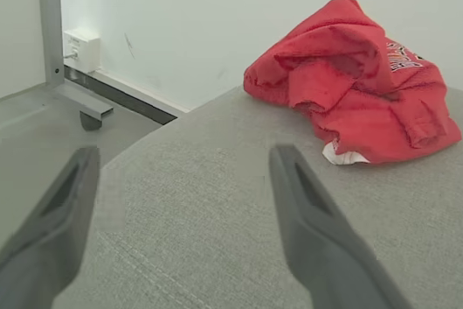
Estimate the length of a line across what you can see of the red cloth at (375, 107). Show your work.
Physical size: about 16.3 cm
Opposite edges: (287, 35), (432, 153)
Size in pixels = sqrt((432 - 287)^2 + (153 - 35)^2) = 187 px
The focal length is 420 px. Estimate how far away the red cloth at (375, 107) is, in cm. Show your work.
Depth = focal length * physical size / size in pixels = 420 * 16.3 / 187 = 36.6 cm
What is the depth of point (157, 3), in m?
0.943
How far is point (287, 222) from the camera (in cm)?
9.1
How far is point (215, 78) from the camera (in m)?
0.920
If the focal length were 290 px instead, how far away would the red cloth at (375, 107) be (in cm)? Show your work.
Depth = focal length * physical size / size in pixels = 290 * 16.3 / 187 = 25.3 cm
